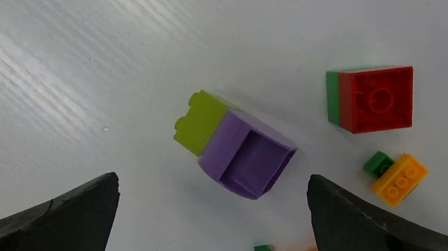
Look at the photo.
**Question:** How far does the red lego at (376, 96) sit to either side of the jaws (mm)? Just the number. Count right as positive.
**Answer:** +86

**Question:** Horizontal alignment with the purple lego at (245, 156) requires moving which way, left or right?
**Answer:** right

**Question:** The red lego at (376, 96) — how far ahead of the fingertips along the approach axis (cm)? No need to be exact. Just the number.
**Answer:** 5

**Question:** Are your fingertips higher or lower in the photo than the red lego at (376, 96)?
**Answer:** lower

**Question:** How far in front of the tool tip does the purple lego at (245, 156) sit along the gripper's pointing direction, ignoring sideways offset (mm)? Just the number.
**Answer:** 16

